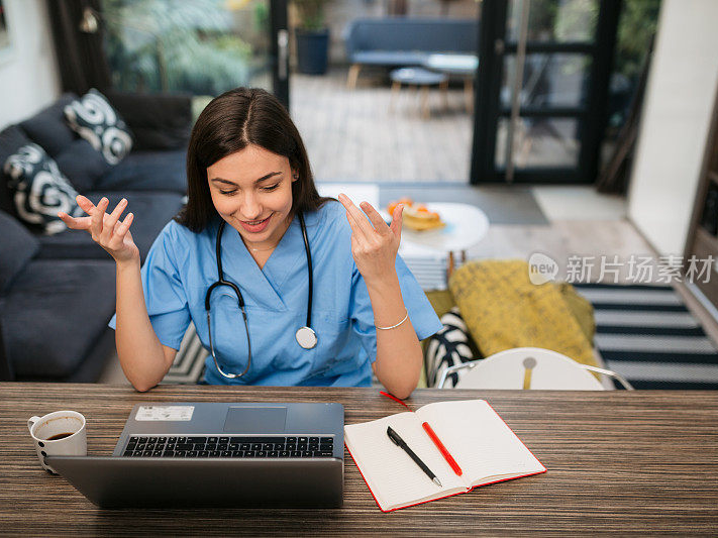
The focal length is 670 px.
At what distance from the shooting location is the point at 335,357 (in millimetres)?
1420

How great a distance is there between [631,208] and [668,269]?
0.84m

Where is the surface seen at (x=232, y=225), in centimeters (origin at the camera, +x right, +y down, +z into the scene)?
(-24, -8, 130)

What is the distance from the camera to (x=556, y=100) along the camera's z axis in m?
4.58

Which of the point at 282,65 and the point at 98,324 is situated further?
the point at 282,65

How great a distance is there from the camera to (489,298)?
194cm

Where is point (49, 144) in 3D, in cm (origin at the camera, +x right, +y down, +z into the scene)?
(-157, -63, 341)

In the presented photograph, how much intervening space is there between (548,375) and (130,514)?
974 mm

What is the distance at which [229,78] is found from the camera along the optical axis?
177 inches

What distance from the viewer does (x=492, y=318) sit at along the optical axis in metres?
1.88

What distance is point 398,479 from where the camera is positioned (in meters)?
1.03

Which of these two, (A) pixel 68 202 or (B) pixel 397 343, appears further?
(A) pixel 68 202

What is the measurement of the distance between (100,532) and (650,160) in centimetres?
378

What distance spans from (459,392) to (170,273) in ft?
2.04

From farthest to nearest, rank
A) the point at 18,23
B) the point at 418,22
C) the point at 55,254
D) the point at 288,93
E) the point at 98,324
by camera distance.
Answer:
the point at 418,22 → the point at 288,93 → the point at 18,23 → the point at 55,254 → the point at 98,324

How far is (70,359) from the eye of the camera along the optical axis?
2.17m

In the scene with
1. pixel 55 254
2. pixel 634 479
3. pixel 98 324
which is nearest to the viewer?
pixel 634 479

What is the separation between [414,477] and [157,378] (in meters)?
0.53

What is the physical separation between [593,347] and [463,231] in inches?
37.8

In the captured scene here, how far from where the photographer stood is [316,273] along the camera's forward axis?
139 centimetres

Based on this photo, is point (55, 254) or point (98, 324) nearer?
point (98, 324)

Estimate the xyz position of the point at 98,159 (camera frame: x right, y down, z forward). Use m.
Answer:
(-1.39, -0.58, 3.59)

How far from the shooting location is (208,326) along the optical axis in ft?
4.50
